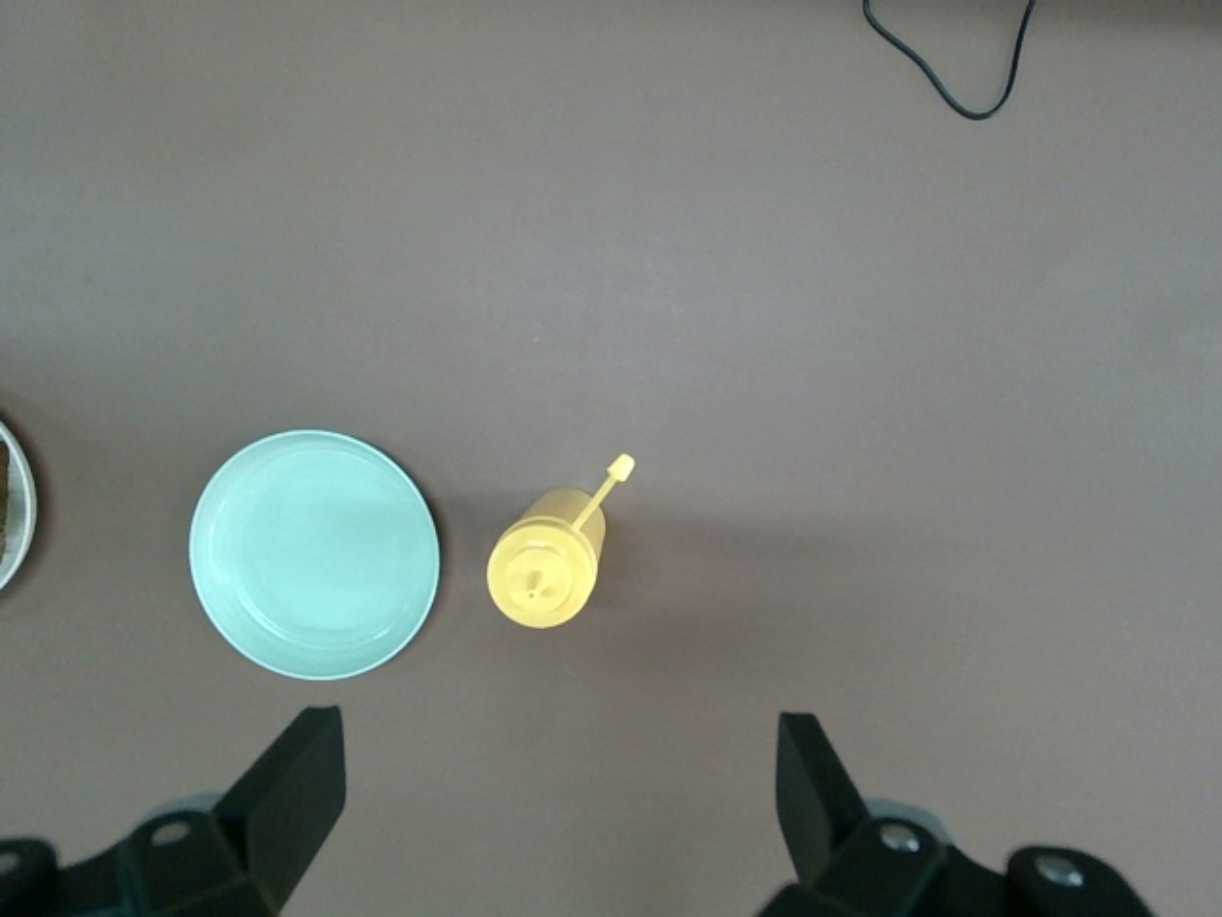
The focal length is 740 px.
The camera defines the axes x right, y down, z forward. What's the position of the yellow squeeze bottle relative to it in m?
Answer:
(-0.040, 0.055, 0.419)
